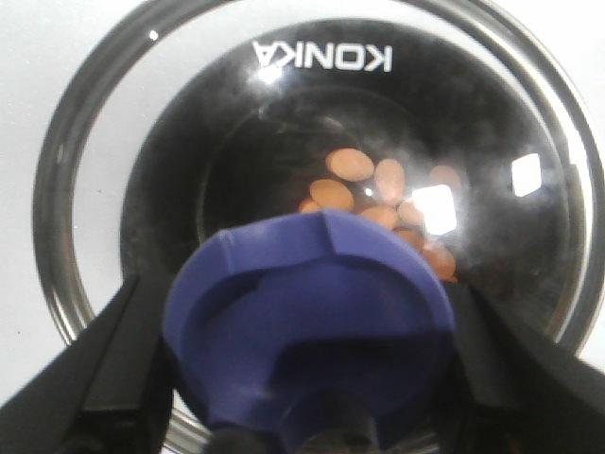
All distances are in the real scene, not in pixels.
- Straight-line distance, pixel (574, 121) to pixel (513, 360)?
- 137 millimeters
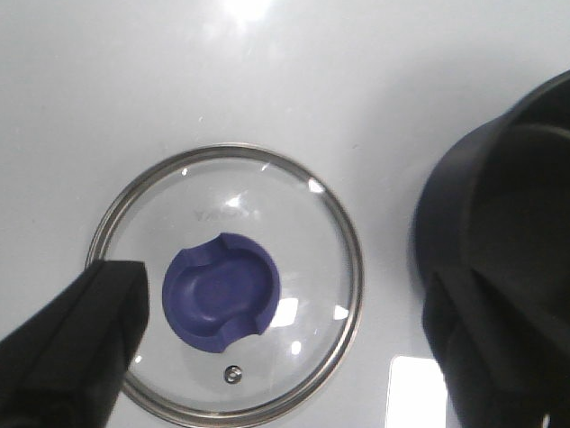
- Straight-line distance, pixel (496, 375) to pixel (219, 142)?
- 240 millimeters
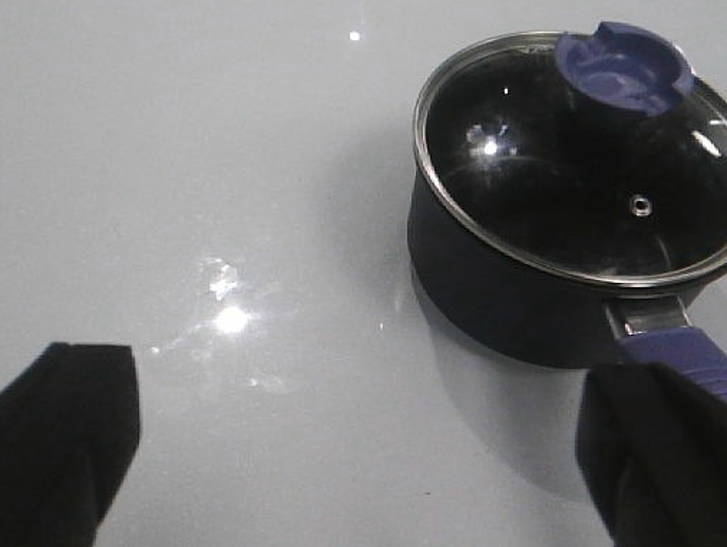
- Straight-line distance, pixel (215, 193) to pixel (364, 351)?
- 139 millimeters
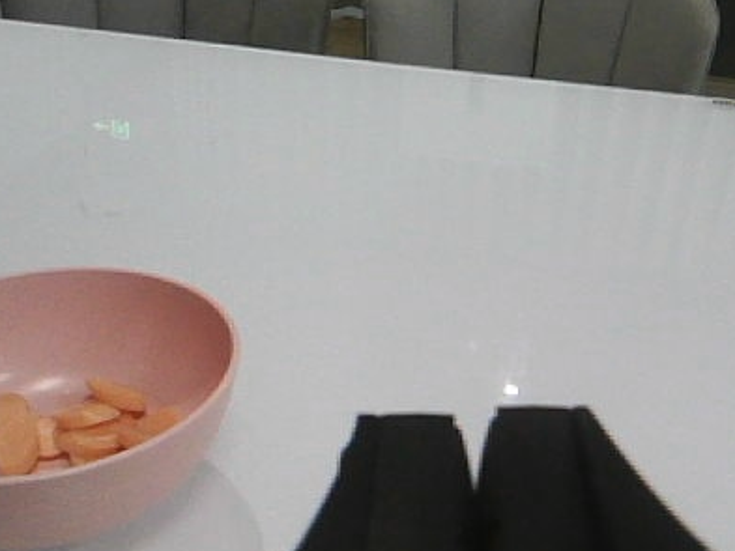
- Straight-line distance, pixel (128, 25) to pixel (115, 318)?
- 1119 millimeters
